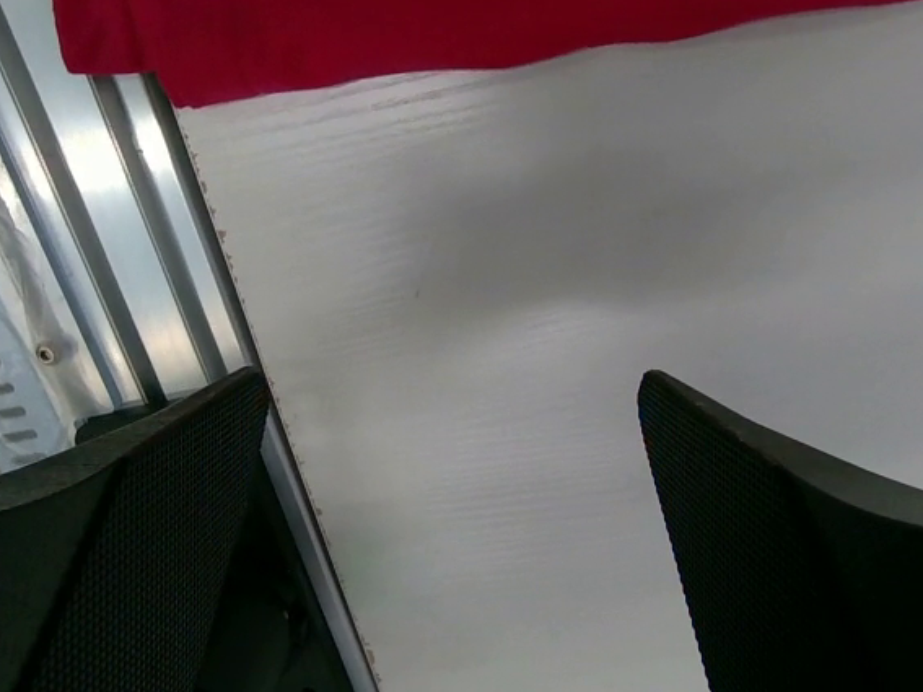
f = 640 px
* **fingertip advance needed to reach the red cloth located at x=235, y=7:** 0.116 m
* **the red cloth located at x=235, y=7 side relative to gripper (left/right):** Left
